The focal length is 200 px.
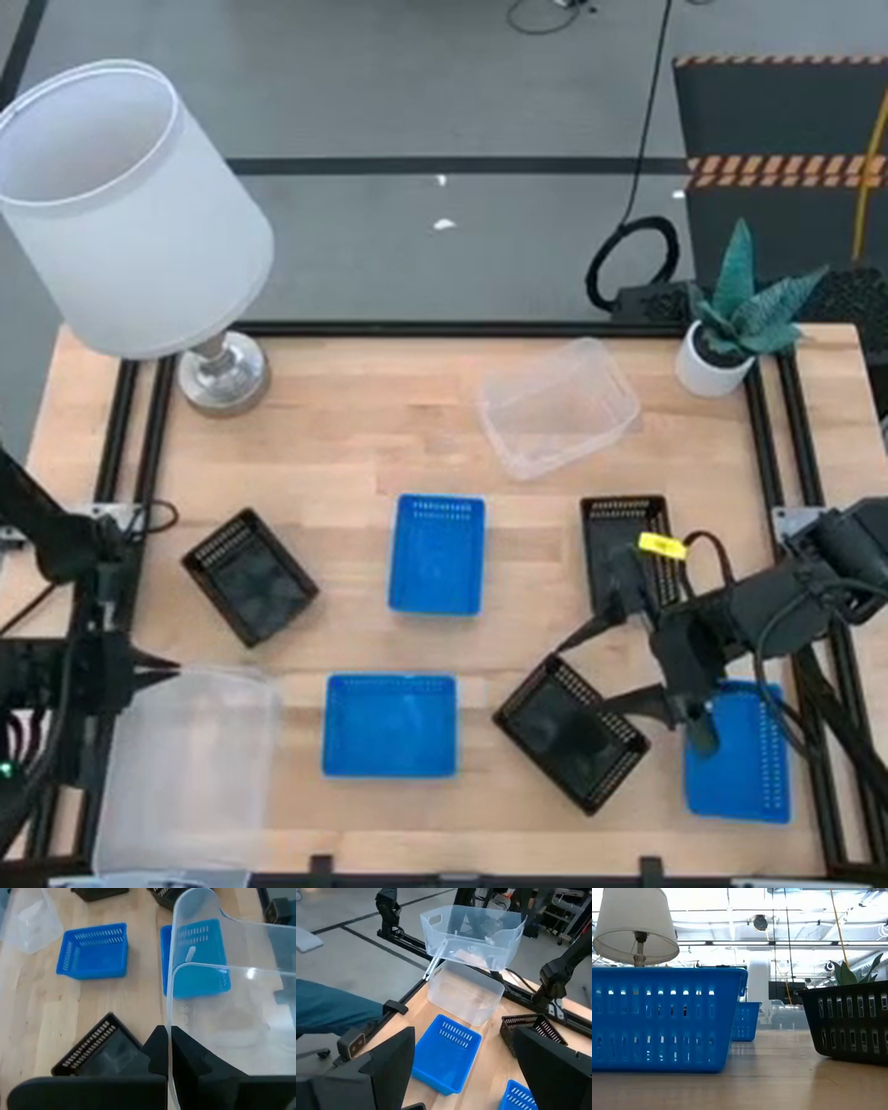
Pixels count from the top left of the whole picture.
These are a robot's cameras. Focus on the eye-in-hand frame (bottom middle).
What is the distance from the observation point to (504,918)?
0.44 metres

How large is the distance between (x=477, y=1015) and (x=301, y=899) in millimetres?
3052

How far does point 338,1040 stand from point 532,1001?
56.2cm

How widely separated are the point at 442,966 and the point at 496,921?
0.644ft

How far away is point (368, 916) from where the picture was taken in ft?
8.65

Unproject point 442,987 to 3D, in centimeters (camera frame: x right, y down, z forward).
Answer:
(-0.4, -3.4, 59.5)

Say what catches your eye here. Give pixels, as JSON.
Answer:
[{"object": "clear basket", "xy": [472, 925]}]

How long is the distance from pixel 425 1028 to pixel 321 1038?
41.28 inches

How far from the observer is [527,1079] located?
0.09m

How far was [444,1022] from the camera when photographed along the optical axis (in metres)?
0.46

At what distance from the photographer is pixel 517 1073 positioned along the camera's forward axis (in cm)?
45.9

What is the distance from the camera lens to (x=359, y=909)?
8.933ft

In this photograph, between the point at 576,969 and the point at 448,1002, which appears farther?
the point at 576,969

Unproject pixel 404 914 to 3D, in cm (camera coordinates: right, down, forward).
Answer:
(-57.4, -122.4, 288.7)

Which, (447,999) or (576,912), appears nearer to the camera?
(447,999)

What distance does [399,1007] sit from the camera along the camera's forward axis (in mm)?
506

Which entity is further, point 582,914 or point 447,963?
point 582,914

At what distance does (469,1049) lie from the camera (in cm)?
45.4
